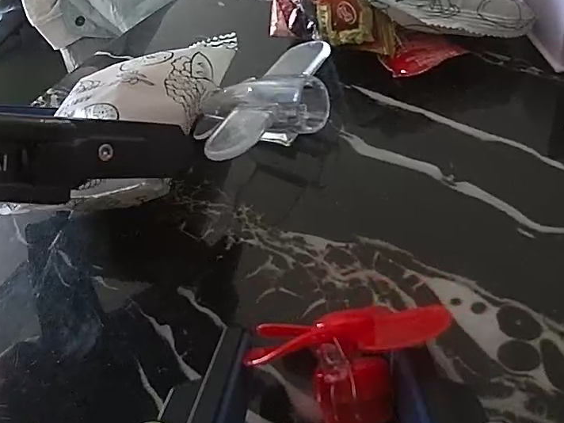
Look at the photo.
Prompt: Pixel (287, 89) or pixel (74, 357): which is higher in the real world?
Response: pixel (287, 89)

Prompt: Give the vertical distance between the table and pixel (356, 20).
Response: 28 mm

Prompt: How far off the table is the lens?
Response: 131 mm

